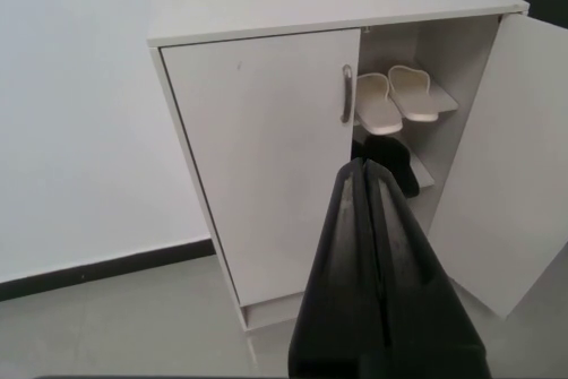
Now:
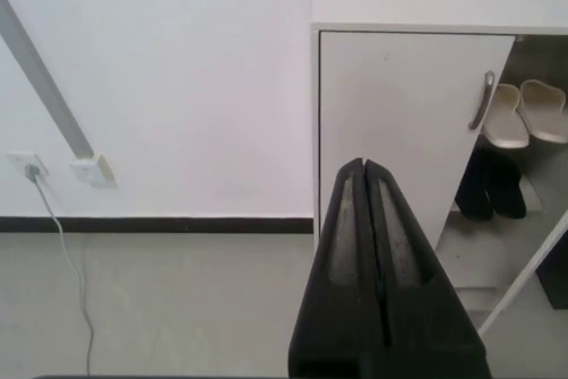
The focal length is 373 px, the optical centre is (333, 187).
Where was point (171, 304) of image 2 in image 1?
[79, 365]
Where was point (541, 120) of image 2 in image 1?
[411, 102]
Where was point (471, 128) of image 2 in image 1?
[343, 121]
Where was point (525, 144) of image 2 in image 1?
[399, 127]
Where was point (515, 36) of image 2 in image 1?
[361, 29]
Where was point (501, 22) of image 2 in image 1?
[343, 16]
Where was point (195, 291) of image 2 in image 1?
[105, 343]
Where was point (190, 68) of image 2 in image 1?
[40, 102]
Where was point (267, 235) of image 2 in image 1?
[179, 264]
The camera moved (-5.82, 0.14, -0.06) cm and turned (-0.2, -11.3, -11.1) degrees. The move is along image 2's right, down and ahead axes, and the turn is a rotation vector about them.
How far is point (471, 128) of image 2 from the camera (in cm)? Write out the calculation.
Match in image 1: (343, 121)
Lens distortion: small
With the camera's turn undone = (343, 121) rotated by (0.2, 11.3, 11.1) degrees = (431, 128)
Disparity in x = 431 - 471 = -40 px
Pixels from centre = 431 - 333 = 98 px
Depth = (focal length * move right - pixels from centre * move ahead) / disparity = (373 * (-5.82) - 98 * (-0.06)) / (-40) = (-2170.86 - (-5.88)) / (-40) = -2164.98 / (-40) = 54.1 cm
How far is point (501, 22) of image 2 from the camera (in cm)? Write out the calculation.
Match in image 1: (343, 16)
Lens distortion: small
With the camera's turn undone = (343, 16) rotated by (0.2, 11.3, 11.1) degrees = (452, 21)
Disparity in x = 452 - 501 = -49 px
Pixels from centre = 452 - 333 = 119 px
Depth = (focal length * move right - pixels from centre * move ahead) / disparity = (373 * (-5.82) - 119 * (-0.06)) / (-49) = (-2170.86 - (-7.14)) / (-49) = -2163.72 / (-49) = 44.2 cm
